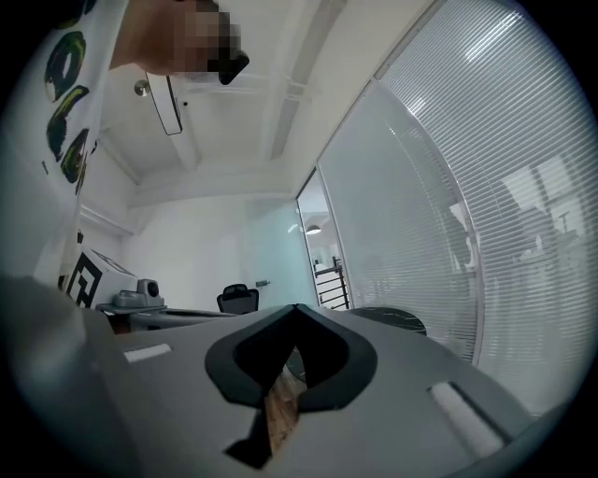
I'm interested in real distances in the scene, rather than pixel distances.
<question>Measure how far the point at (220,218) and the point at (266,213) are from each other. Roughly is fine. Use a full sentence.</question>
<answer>The direct distance between the point at (220,218) and the point at (266,213) works out to 0.74 m.</answer>
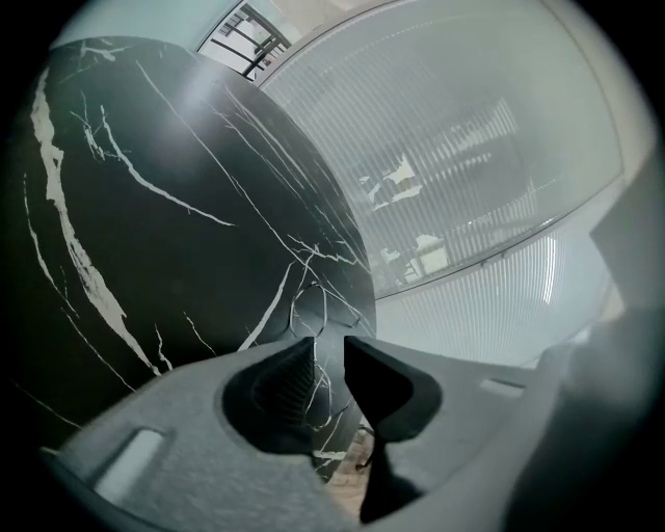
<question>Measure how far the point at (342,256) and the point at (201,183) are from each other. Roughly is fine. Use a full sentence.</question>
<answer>The direct distance between the point at (342,256) and the point at (201,183) works out to 0.25 m.</answer>
